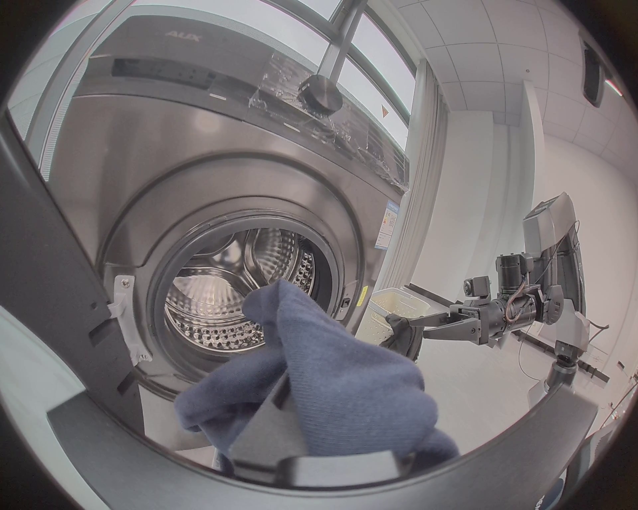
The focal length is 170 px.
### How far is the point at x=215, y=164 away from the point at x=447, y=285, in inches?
103.9

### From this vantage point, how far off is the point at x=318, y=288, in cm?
37.3

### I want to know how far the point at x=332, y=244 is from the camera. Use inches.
11.8

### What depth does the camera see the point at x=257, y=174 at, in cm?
18.6

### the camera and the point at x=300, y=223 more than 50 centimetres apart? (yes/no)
No

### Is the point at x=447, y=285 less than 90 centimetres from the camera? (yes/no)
No

